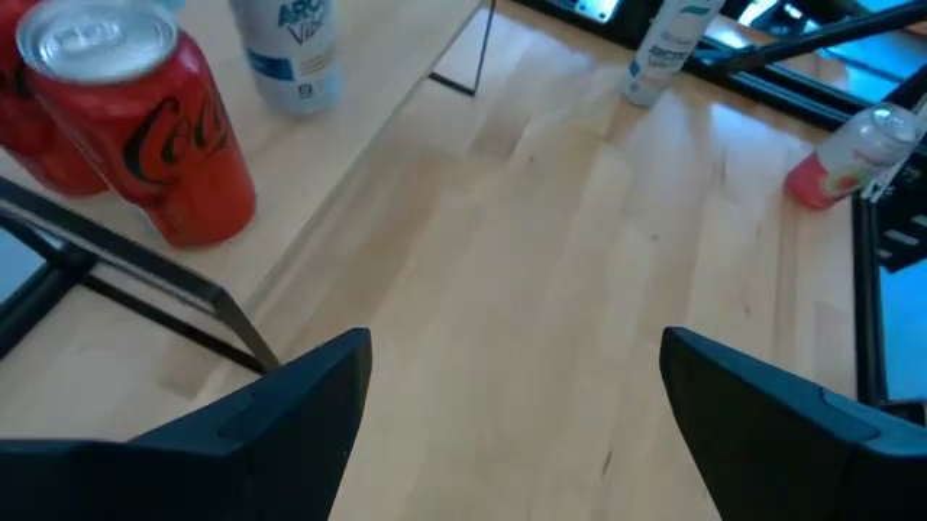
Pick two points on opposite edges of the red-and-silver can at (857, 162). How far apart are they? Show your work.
Real size ≈ 6.6 cm
Endpoints: (836, 131), (869, 180)
Size in pixels = √((869 - 836)² + (180 - 131)²) = 59 px
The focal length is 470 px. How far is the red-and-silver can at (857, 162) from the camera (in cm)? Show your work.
Distance = focal length × real size / size in pixels = 470 × 6.6 / 59 = 52.6 cm
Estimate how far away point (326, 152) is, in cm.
32.9
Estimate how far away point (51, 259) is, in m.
0.39
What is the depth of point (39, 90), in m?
0.18
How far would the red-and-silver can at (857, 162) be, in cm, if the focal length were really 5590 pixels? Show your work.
Distance = focal length × real size / size in pixels = 5590 × 6.6 / 59 = 625.3 cm
